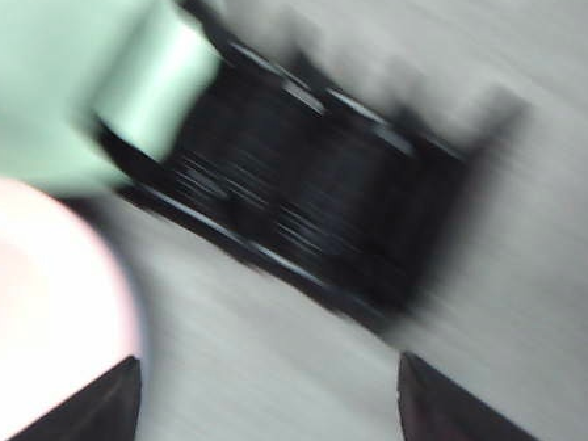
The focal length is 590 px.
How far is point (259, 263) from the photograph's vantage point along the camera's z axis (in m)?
0.327

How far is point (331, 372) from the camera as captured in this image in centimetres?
31.9

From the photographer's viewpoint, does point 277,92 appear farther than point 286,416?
Yes

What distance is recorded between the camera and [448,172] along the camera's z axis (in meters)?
0.339

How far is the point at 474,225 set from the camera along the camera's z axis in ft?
1.136

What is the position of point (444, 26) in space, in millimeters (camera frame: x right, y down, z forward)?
(97, -125, 391)

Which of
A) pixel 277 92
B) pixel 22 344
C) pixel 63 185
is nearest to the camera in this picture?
pixel 63 185

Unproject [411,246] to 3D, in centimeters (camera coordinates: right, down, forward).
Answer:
(6.5, 1.4, 33.1)

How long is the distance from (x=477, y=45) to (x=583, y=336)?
0.189m

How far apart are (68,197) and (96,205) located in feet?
0.057

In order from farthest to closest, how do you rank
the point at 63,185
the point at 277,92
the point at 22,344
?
the point at 277,92 > the point at 22,344 > the point at 63,185

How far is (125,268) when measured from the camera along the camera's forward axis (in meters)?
0.337

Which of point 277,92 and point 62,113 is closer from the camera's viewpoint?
point 62,113

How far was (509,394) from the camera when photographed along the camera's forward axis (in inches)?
12.42

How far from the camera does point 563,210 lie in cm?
34.9

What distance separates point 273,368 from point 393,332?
0.067 metres

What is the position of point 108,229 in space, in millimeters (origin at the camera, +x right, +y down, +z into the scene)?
(-109, 5, 344)

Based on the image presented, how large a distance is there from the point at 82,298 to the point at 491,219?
23.8cm

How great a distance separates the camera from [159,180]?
0.324 m

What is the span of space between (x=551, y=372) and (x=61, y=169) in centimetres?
27.8

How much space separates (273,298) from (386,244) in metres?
0.070

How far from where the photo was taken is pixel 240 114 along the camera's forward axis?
0.355 metres

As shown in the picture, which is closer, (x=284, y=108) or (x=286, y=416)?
(x=286, y=416)
